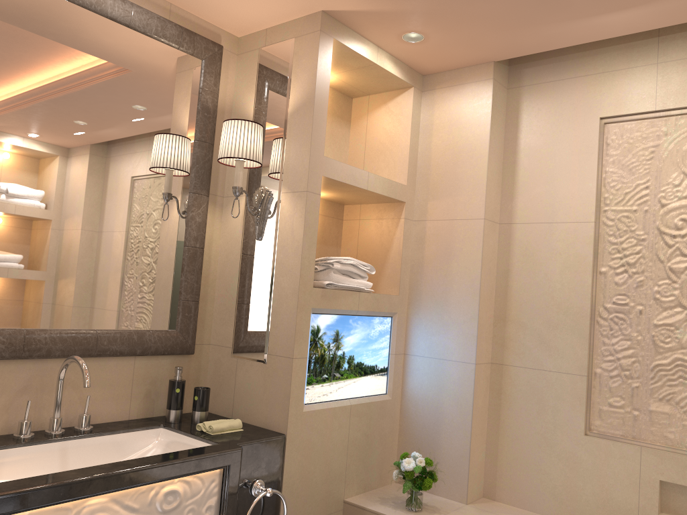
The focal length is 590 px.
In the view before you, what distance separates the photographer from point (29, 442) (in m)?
1.85

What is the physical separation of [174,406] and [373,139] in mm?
1577

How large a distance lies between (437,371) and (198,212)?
4.15 feet

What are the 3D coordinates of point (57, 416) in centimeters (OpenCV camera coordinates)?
(-95, 53, 197)

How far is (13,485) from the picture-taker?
1467 millimetres

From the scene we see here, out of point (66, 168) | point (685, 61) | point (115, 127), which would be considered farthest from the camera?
point (685, 61)

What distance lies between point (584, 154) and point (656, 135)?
0.91ft

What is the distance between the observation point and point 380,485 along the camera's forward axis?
2697mm

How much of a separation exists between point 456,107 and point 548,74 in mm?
426

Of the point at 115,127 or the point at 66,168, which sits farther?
the point at 115,127

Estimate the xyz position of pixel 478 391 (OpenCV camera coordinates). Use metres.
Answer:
(0.59, 0.59, 2.61)

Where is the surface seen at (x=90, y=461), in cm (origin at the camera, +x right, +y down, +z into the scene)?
(-85, 68, 199)

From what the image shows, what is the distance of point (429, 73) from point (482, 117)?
1.27 ft

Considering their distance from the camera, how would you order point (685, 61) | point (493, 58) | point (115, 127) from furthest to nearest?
point (493, 58) > point (685, 61) > point (115, 127)

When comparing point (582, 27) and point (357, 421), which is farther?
point (357, 421)

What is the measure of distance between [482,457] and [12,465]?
1852 mm

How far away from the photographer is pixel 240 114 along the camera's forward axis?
102 inches

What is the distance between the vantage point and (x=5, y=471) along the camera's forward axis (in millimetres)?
1787

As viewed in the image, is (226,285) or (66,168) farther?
(226,285)

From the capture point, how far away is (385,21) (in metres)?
2.39

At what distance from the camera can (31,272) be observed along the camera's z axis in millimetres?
1959

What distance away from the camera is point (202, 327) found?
2522 mm

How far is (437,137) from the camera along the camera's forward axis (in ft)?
9.31
